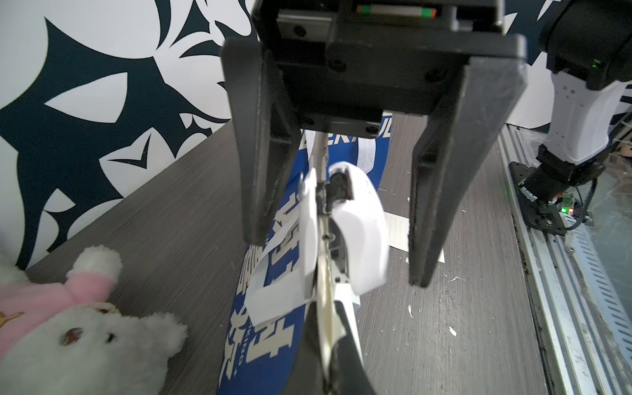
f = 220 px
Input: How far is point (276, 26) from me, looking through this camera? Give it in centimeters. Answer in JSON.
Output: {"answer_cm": 8.6}
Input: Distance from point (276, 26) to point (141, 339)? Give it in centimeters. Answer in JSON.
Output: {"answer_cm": 29.4}
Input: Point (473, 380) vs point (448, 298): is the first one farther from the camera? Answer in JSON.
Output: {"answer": false}
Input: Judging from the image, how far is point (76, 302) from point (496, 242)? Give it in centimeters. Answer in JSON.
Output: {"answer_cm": 62.7}
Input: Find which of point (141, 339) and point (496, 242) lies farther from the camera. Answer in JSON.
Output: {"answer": "point (496, 242)"}
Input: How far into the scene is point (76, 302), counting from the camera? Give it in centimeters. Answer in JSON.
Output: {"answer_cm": 24.8}
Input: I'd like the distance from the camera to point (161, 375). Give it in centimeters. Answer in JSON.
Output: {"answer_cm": 22.7}
